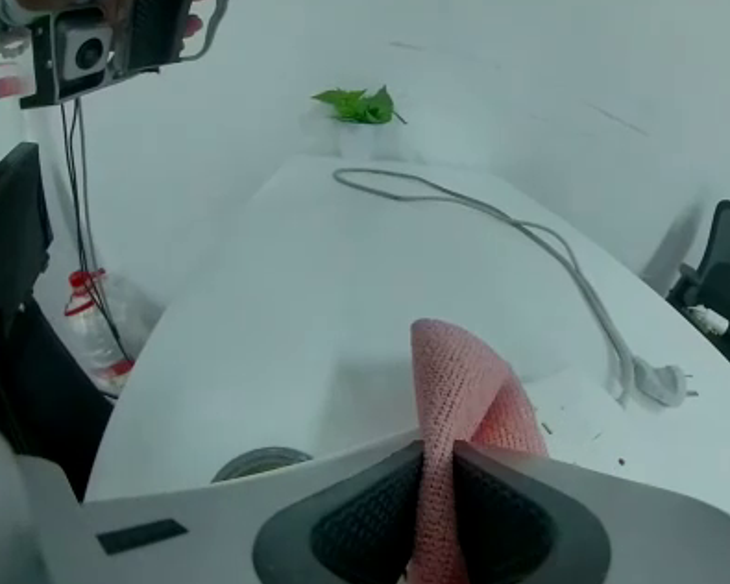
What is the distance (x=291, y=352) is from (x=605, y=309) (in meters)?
0.318

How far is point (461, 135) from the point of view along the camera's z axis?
28.60 inches

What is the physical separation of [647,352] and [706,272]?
4.489 feet

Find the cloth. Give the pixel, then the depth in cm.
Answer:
(459, 401), 9.6 cm

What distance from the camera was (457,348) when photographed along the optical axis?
110 mm

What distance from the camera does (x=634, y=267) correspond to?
1.014m

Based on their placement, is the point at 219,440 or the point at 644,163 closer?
the point at 219,440

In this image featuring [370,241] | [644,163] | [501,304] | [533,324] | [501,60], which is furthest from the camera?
[644,163]

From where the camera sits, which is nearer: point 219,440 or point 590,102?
point 219,440

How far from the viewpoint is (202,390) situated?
0.174m

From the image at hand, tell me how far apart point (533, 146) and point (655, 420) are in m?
0.888

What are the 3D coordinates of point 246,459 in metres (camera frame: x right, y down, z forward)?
(-0.065, 0.084, 0.134)

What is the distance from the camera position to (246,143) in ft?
2.428

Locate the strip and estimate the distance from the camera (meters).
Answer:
[601, 416], 0.114 meters

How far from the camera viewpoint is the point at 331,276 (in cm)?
27.8

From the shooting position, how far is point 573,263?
1.049 feet

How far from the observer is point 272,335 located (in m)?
0.215

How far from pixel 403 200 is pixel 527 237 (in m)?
0.219

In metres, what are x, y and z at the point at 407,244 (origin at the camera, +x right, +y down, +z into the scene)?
(0.050, -0.058, 0.339)
